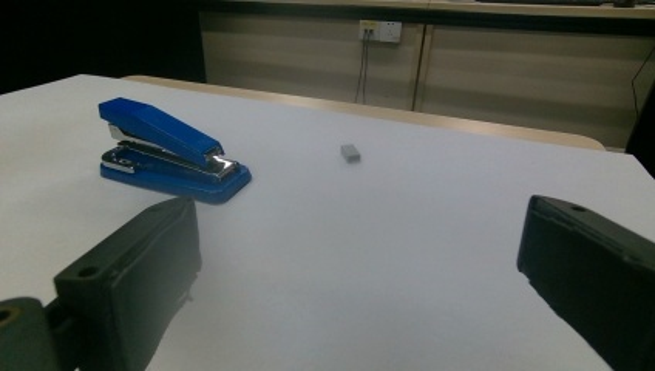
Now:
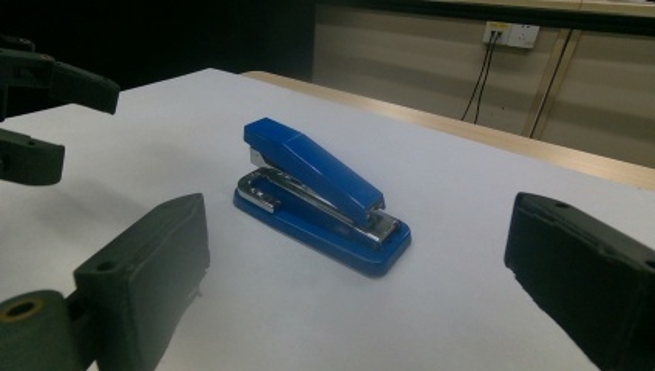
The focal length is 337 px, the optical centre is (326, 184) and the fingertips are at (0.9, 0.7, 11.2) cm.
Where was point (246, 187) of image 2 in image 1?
[109, 158]
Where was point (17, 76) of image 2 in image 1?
out of view
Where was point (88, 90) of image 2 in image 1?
out of view
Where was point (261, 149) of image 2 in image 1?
[117, 122]
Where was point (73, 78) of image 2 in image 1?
out of view
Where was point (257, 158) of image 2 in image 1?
[116, 132]
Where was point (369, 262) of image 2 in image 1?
[212, 192]
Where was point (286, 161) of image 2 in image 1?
[137, 128]
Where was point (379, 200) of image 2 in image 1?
[216, 146]
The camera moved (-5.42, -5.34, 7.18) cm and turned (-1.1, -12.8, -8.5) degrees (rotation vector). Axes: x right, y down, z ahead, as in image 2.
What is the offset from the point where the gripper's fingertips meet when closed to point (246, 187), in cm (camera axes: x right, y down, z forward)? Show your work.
In image 1: (109, 158)
Lens distortion: small
With the camera's turn undone = (109, 158) rotated by (1.1, 12.8, 8.5) degrees = (209, 131)
Disparity in y = 131 − 187 = -56 px
Pixels from centre = 131 − 184 = -53 px
Depth = (focal length × move down − pixels from centre × move ahead) / disparity = (337 × (-5.34) − (-53) × 7.18) / (-56) = (-1799.58 − (-380.54)) / (-56) = -1419.04 / (-56) = 25.3 cm
Right of the camera = (x − centre x) × depth / focal length = (246 − 326) × 25.3 / 337 = -6.0 cm
Down from the camera = (y − centre y) × depth / focal length = (187 − 184) × 25.3 / 337 = 0.2 cm
Offset = (right, down, depth) − fingertips = (-6.0, 0.2, 25.3) − (0.9, 0.7, 11.2) = (-6.9, -0.5, 14.1) cm
Between the fingers? no
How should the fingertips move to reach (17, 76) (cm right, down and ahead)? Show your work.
In image 1: out of view, so can't triangulate
Depth ≈ 20.7 cm
Right of the camera ≈ -19.2 cm
Down from the camera ≈ -6.7 cm
Offset = (right, down, depth) − fingertips = (-19.2, -6.7, 20.7) − (0.9, 0.7, 11.2) = (-20.1, -7.4, 9.5) cm
Between the fingers? no
